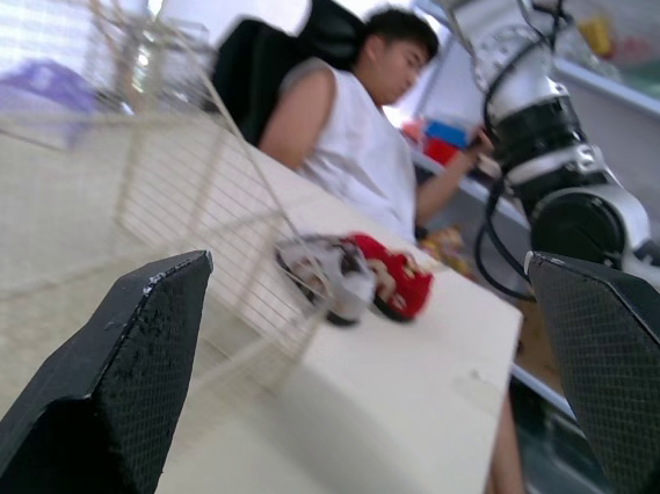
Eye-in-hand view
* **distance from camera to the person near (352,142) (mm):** 1063
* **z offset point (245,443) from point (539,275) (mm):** 241
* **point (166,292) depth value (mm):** 76
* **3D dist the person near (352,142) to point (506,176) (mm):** 729
